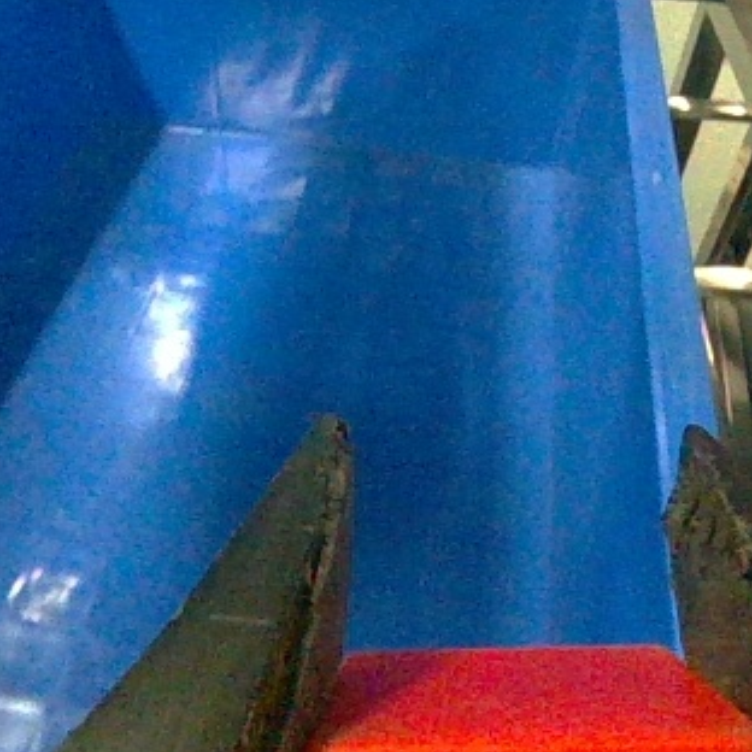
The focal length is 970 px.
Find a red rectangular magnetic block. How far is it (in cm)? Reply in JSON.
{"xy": [533, 721], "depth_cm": 6.9}
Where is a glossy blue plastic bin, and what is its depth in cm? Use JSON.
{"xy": [232, 263], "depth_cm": 55.9}
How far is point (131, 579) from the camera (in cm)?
40.4
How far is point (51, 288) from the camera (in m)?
0.534
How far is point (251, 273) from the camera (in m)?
0.554
